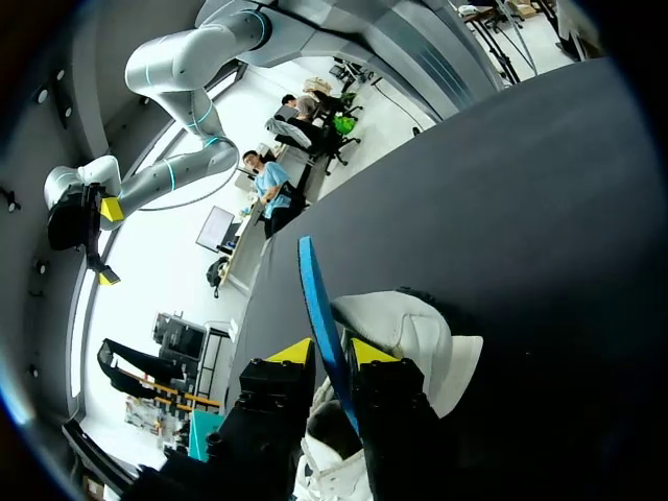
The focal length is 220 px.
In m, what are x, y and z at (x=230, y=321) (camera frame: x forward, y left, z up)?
(2.665, 1.380, -0.889)

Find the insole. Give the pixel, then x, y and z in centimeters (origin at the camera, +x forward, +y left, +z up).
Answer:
[318,297], at (10.2, 0.6, -1.9)

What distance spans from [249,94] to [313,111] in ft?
5.799

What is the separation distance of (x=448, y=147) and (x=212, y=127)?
0.575 m

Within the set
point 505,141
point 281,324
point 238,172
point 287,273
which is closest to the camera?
point 505,141

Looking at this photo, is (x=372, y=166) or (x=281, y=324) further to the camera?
(x=281, y=324)

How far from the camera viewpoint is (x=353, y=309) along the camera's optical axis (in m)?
0.120

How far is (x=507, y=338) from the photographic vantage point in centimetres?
12.4

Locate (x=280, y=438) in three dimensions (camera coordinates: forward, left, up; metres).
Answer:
(0.051, 0.017, -0.059)

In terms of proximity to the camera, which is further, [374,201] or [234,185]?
[234,185]

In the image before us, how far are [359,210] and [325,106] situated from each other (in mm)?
3436

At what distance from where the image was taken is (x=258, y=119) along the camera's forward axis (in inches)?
135.10

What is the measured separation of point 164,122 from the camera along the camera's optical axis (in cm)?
213.3

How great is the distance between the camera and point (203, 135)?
46.5cm

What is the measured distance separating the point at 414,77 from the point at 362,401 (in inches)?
27.75

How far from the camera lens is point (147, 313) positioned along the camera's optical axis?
6.698ft

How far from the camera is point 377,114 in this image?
2556 millimetres

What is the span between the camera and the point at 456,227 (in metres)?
0.210
